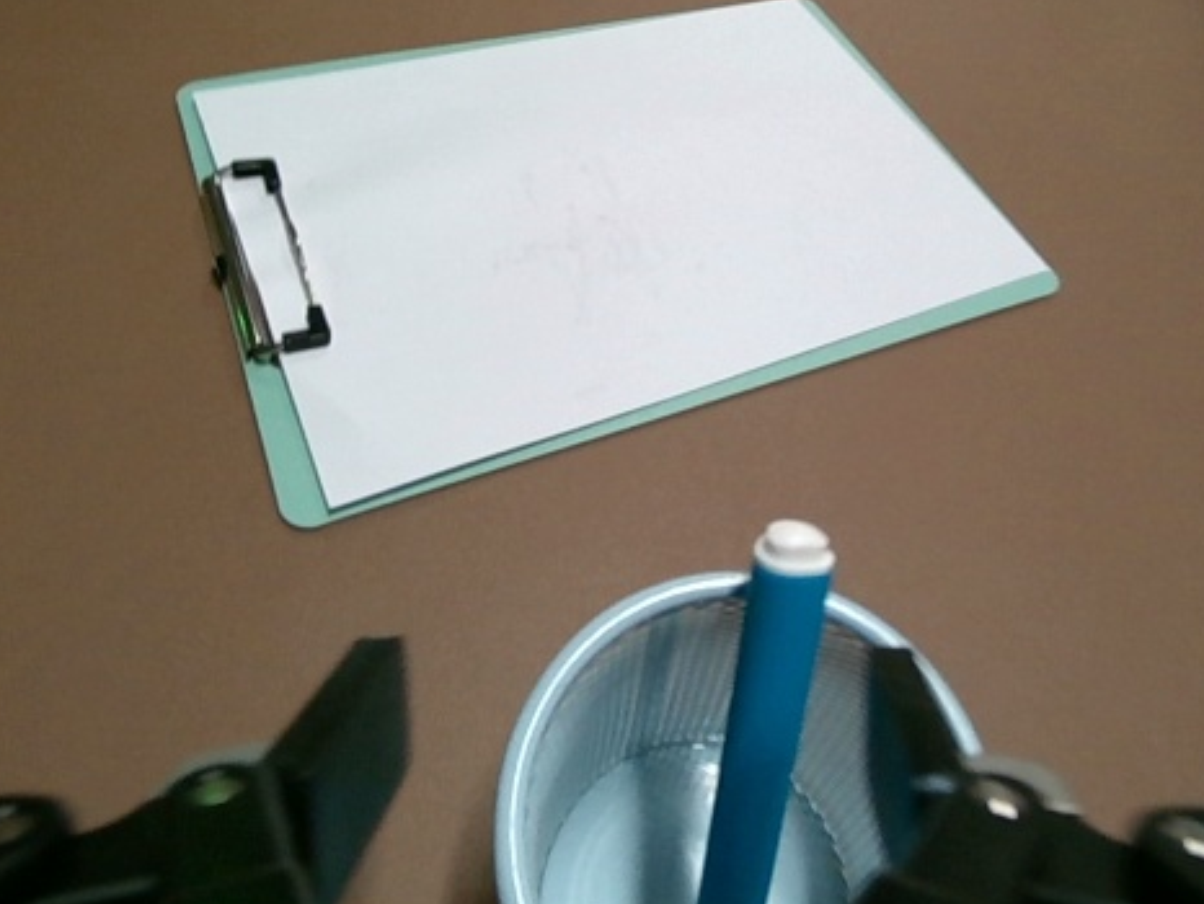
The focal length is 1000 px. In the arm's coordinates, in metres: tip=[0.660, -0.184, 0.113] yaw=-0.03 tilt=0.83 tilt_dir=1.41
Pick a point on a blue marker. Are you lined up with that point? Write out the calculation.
Blue marker: at (755, 758)
Where the gripper would land if it went straight down: (608, 832)
Gap right in the image: about 0.025 m
Gap up in the image: about 0.000 m
Image right, in the arm's axes = (cos(yaw), sin(yaw)) = (cos(-0.03), sin(-0.03)) = (1.000, -0.030)
Image up, in the arm's axes = (-sin(yaw), cos(yaw)) = (0.030, 1.000)
Move = gap right * image right + gap up * image up = 0.025 * (1.000, -0.030) + 0.000 * (0.030, 1.000) = (0.025, -0.001) m
New position = tip + move = (0.660, -0.184) + (0.025, -0.001) = (0.685, -0.185) m
Length of the move = sqrt(0.025^2 + (-0.001)^2) = 0.025 m
Lined up (within 0.02 m)? 0.025 >= 0.02, so no
